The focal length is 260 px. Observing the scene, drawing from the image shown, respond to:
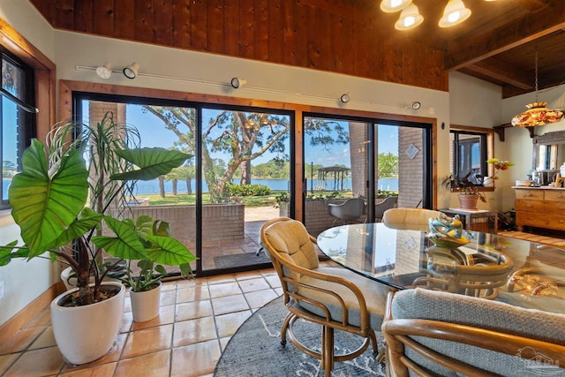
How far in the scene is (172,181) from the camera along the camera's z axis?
304 cm

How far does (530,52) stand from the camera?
14.8 feet

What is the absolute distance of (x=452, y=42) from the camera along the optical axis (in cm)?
434

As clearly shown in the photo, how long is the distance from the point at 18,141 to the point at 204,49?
1972 mm

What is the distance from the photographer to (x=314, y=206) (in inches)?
151

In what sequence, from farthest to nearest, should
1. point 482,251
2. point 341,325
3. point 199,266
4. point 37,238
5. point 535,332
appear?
1. point 199,266
2. point 482,251
3. point 341,325
4. point 37,238
5. point 535,332

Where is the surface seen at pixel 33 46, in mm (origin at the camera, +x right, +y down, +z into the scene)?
(-2064, -1181, 2199)

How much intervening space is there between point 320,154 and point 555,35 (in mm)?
4026

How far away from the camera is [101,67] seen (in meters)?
2.58

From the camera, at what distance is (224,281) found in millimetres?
2943

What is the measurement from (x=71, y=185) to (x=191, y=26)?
8.41 feet

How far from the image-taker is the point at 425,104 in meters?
4.33

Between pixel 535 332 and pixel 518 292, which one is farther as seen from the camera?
pixel 518 292

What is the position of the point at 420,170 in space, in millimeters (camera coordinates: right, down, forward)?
(2348, -300, 4500)

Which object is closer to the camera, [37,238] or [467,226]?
[37,238]

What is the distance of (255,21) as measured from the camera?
327 cm

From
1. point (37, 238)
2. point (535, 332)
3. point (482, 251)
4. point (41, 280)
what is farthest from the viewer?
point (41, 280)

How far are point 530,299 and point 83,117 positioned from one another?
3798 mm

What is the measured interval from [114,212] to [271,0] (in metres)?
3.17

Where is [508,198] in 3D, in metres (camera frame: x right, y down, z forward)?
(4.92, 0.21, 5.76)

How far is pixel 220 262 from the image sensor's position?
10.8 feet

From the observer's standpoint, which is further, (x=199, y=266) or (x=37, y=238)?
(x=199, y=266)

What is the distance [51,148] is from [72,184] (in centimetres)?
71
